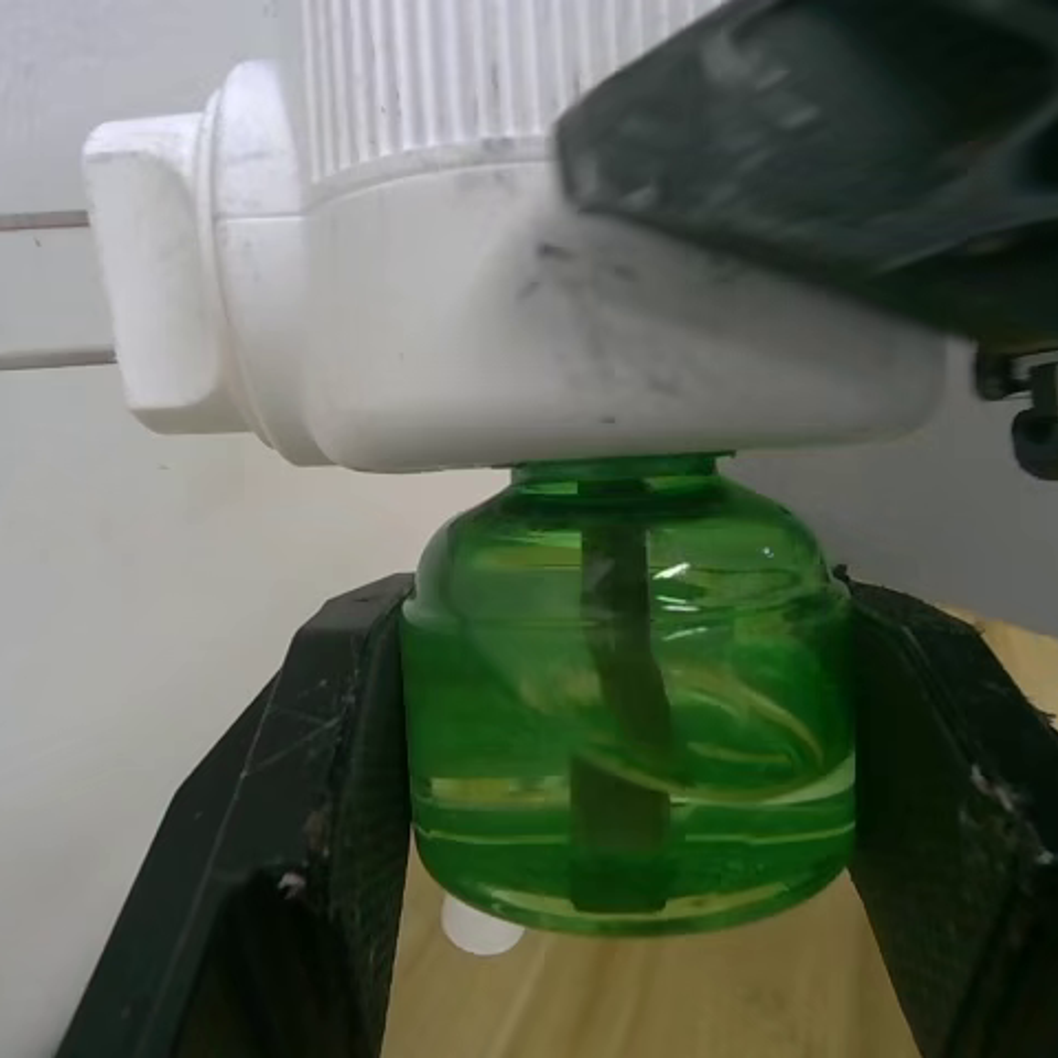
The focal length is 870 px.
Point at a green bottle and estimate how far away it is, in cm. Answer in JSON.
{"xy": [624, 629], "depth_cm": 6.7}
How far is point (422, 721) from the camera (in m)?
0.07
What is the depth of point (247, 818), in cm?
6.0
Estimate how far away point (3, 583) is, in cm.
17.4
